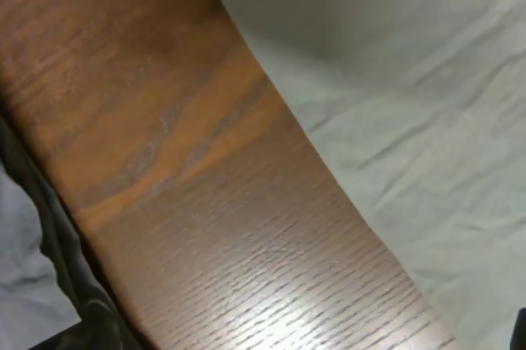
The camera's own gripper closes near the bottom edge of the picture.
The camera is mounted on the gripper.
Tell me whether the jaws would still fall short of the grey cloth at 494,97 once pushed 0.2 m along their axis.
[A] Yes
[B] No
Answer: B
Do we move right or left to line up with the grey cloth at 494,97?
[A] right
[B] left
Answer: A
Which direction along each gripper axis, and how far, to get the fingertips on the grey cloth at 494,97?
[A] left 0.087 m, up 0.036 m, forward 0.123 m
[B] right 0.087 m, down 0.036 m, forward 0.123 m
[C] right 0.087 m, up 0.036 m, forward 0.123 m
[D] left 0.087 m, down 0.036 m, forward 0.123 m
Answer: C
